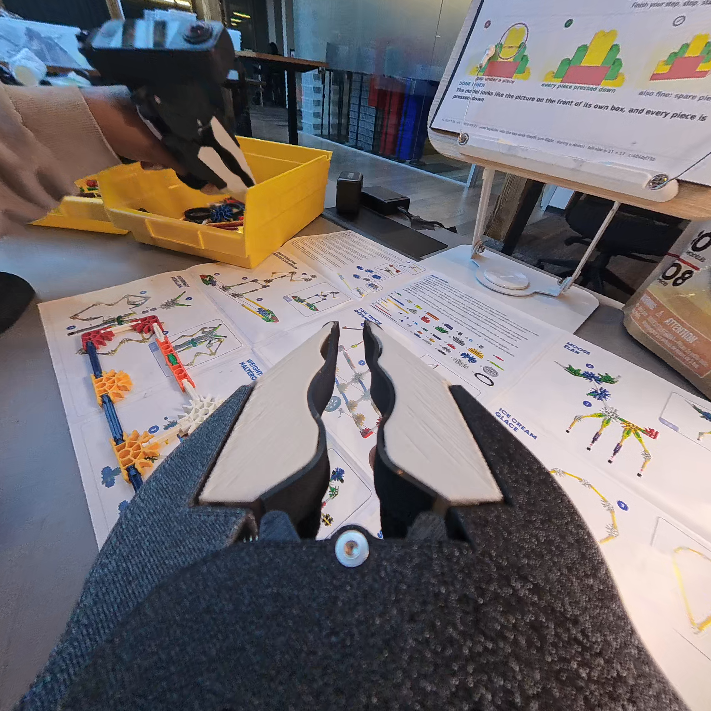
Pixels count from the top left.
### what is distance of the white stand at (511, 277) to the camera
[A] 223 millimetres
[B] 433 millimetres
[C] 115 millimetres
[B]

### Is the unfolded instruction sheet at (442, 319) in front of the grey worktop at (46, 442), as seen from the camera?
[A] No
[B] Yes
[A]

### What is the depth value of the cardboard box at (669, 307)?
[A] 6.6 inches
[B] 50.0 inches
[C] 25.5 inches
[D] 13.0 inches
[D]

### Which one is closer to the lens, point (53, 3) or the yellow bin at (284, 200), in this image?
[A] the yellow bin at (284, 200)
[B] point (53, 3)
[A]

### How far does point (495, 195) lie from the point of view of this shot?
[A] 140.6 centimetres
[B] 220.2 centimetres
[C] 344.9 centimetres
[C]

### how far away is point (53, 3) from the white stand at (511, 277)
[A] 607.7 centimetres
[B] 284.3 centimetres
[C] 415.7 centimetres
[A]

